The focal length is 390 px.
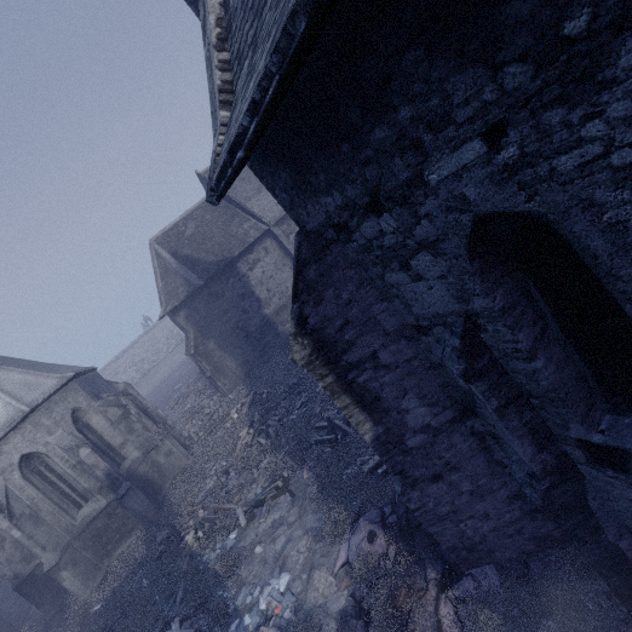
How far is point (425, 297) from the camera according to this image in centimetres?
420

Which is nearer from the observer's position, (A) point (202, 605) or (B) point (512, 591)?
(B) point (512, 591)

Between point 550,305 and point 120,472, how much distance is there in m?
19.7

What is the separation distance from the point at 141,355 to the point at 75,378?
5729 centimetres

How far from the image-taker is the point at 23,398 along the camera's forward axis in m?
16.5

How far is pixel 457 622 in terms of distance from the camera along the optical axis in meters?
6.00

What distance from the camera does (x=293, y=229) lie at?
88.5ft

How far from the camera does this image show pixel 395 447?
18.4 ft

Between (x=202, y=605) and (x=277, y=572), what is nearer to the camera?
(x=277, y=572)

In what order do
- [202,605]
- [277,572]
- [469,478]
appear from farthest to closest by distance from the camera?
[202,605] → [277,572] → [469,478]

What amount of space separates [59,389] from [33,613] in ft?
40.5

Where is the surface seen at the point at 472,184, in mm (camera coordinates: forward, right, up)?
(2869, 1120, 952)

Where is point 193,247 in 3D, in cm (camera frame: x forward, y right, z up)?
(2588, -847, 470)

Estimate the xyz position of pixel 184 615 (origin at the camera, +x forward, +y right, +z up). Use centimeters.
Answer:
(1078, -372, -840)

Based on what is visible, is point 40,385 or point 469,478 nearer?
point 469,478

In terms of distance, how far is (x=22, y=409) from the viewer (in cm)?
1596

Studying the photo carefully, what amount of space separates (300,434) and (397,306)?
1083 centimetres

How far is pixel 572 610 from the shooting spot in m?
5.37

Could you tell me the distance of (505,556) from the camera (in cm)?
615

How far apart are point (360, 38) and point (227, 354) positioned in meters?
25.0

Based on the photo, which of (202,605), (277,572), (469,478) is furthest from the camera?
(202,605)

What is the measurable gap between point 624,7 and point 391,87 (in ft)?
4.25

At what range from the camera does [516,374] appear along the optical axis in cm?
410
